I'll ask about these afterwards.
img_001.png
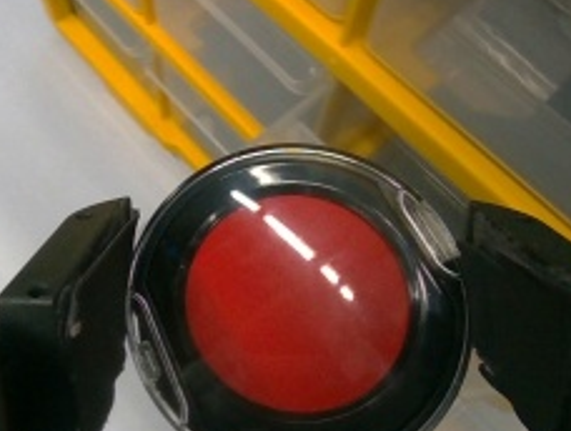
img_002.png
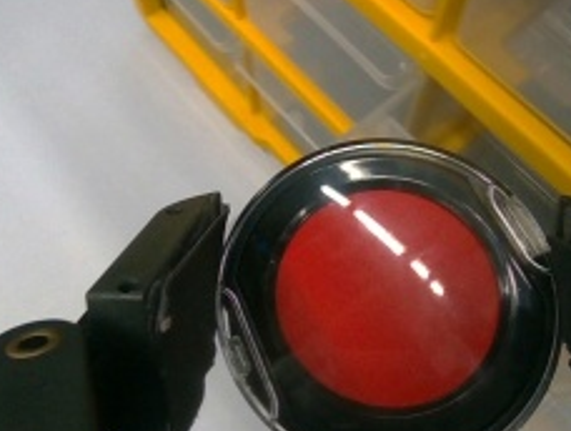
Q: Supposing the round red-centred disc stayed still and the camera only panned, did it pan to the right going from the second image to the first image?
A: yes
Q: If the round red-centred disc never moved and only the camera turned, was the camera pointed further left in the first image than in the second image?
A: no
